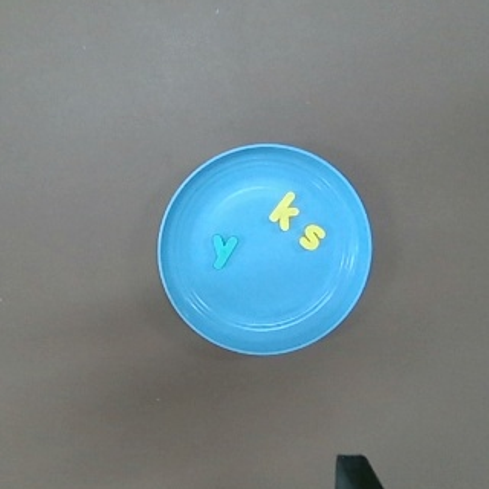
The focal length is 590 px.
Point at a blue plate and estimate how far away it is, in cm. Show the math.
Location: (265, 237)
Endpoints: (158, 249), (372, 249)
Size in pixels = 372 - 158 = 214 px
Actual size ~ 19.7 cm
Distance from the camera = focal length * actual size / size in pixels = 590 * 19.7 / 214 = 54.3 cm
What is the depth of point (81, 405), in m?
0.593
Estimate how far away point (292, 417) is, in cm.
59.6
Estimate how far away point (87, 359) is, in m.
0.585
